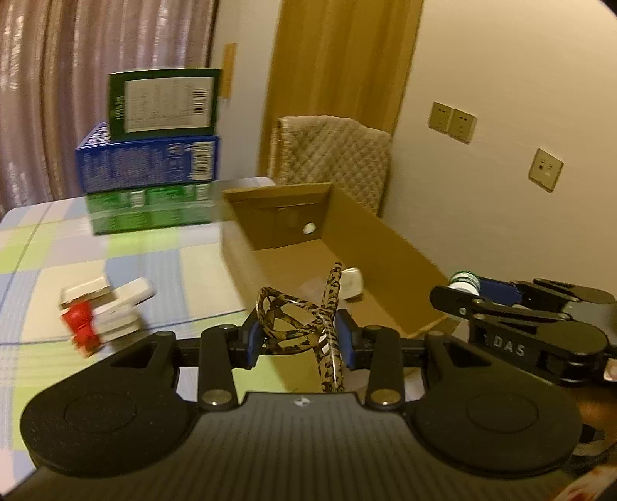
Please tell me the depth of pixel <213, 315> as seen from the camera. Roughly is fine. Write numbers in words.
Three hundred ninety-five millimetres.

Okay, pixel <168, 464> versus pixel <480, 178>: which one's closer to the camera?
Pixel <168, 464>.

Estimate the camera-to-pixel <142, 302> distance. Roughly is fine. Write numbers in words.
Three hundred eighty-three millimetres.

